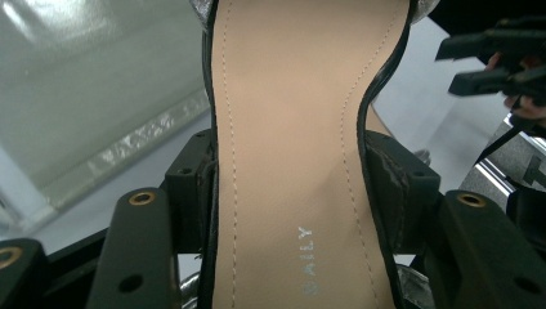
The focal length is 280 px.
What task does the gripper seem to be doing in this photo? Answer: It seems to be handling a shoe or sandal, with its jaws on either side of it.
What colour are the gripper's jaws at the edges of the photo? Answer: Black or dark grey
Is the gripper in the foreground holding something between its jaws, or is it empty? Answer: Holding something
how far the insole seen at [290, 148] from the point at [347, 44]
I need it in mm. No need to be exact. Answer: ~42 millimeters
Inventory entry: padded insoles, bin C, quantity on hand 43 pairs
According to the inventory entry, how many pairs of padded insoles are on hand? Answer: The entry lists 43 pairs of padded insoles on hand.
